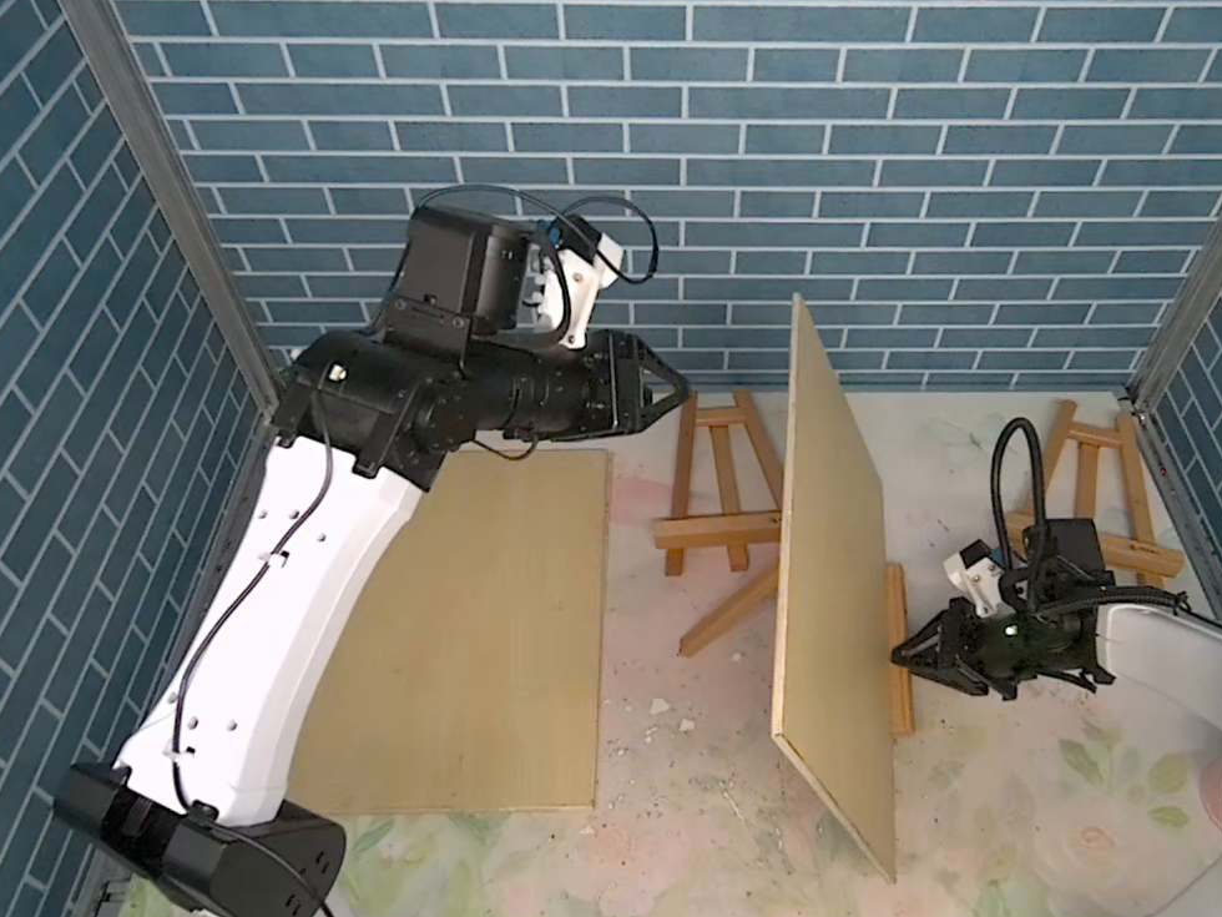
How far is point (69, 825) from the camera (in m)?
0.420
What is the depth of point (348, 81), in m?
0.937
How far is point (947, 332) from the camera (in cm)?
119.6
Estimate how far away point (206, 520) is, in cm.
111.5
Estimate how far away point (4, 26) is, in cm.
77.4
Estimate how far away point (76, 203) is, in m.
0.875
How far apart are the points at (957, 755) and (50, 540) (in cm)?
87.5
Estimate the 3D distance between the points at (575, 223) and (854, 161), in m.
0.504
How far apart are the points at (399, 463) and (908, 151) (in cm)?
75.5
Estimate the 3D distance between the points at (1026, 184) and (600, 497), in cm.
60.5
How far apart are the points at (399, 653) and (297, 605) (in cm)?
56.8
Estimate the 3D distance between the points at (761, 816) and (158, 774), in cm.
59.2
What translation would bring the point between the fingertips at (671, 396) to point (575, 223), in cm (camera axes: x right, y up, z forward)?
-6.4, 10.9, -6.3
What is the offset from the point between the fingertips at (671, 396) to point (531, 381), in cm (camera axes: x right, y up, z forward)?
-8.5, -0.1, -11.6
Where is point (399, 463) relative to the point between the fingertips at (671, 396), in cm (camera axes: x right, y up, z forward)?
-13.4, -5.2, -21.8
